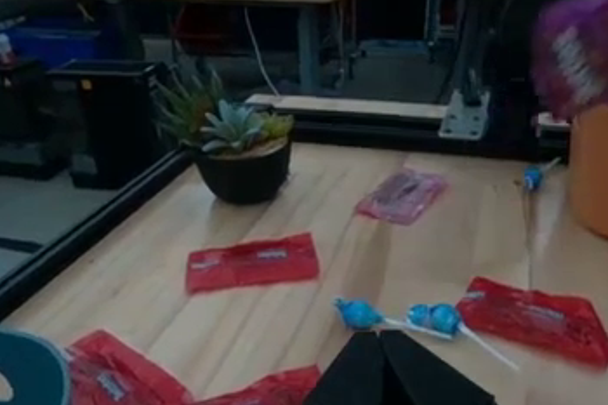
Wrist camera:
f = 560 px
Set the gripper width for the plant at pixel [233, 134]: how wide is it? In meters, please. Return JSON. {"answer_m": 0.052}
